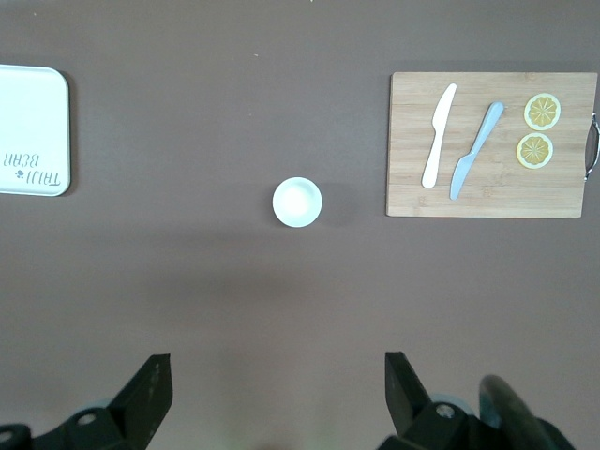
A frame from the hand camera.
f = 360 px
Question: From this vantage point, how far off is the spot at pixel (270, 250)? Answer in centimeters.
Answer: 65.7cm

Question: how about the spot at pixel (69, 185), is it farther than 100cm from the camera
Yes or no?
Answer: No

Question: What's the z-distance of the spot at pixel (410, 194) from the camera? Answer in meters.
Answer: 0.622m

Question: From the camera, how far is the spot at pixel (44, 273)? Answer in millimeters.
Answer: 676mm

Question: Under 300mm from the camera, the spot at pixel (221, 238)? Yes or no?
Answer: No

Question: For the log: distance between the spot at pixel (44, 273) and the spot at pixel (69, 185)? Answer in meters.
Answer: 0.177m

